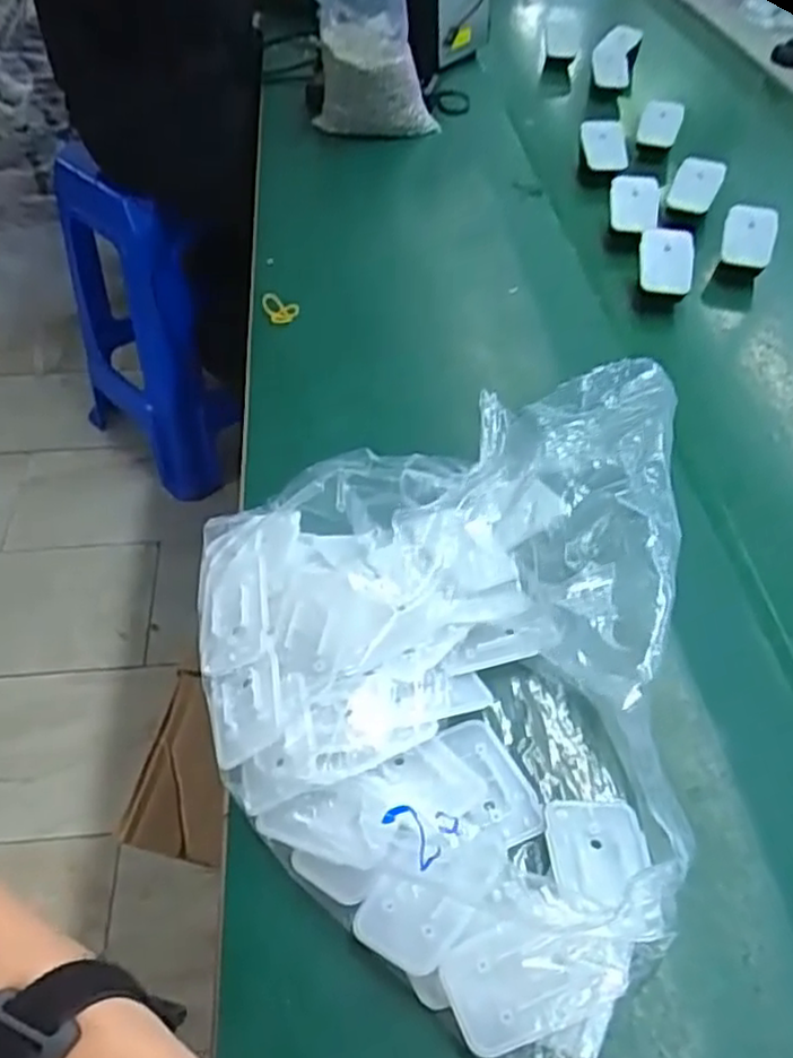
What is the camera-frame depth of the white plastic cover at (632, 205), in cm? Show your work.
Edges: (636, 175), (636, 236)
Actual size parallel to the image plane ≈ 5.3 cm
Size in pixels = 236 - 175 = 61 px
Focal length ≈ 810 px
Depth = focal length · actual size / size in pixels = 810 · 5.3 / 61 = 70.4 cm
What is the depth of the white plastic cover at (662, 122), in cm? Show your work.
Edges: (666, 101), (654, 149)
Actual size parallel to the image plane ≈ 5.2 cm
Size in pixels = √((666 - 654)² + (149 - 101)²) = 49 px
Depth = focal length · actual size / size in pixels = 810 · 5.2 / 49 = 86.0 cm
